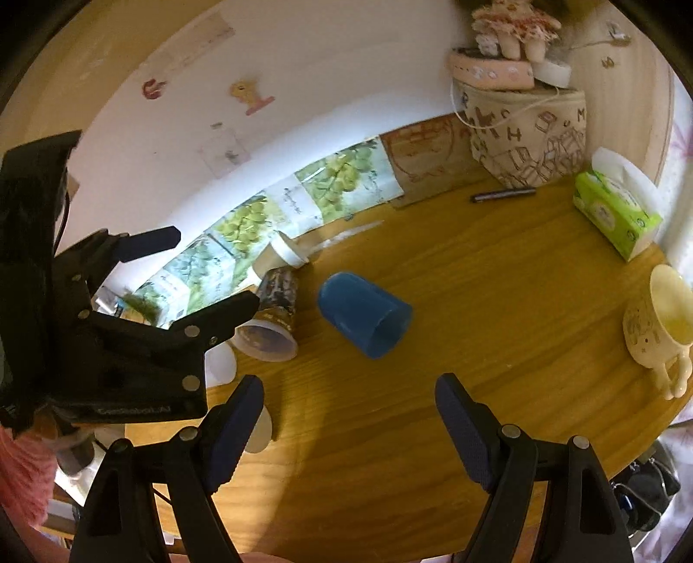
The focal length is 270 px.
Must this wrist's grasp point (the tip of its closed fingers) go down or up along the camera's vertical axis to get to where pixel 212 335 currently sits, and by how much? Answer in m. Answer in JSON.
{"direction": "up", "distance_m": 0.022}

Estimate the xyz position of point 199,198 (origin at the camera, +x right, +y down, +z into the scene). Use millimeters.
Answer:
(-269, -188, 393)

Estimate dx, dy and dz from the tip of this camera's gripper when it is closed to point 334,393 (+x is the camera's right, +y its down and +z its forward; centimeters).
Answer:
(-2.0, 6.8, 17.1)

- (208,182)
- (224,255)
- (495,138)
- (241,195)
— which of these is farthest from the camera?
(224,255)

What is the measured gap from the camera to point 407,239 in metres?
0.37

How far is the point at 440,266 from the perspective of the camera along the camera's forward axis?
1.077 feet

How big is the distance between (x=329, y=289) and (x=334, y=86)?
0.30 meters

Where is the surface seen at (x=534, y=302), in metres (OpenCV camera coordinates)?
(0.211, -0.003, 0.254)

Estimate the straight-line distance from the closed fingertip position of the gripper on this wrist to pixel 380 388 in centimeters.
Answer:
16.7

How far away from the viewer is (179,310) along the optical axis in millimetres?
538

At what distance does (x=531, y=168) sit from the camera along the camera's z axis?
294mm

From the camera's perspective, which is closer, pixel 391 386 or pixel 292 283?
pixel 391 386

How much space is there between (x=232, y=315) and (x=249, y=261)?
1.350 feet

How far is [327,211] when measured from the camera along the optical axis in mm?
475

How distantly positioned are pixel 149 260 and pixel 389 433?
1.870ft

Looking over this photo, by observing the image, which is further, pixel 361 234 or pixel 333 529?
pixel 361 234

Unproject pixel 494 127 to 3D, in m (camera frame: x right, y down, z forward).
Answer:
(0.203, -0.249, 0.272)

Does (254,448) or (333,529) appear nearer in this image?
(333,529)

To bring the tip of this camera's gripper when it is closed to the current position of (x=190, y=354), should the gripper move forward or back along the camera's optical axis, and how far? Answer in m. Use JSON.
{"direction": "back", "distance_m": 0.033}

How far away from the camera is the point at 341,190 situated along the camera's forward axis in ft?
1.48

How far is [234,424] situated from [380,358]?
9.10 inches

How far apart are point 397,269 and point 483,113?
271 millimetres

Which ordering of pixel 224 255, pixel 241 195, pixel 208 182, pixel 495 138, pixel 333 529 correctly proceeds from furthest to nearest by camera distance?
pixel 224 255 > pixel 241 195 > pixel 208 182 > pixel 495 138 > pixel 333 529

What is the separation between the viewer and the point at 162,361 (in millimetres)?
88

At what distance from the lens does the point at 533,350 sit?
23.2cm

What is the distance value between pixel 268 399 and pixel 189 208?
0.36 meters

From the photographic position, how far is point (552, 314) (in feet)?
0.78
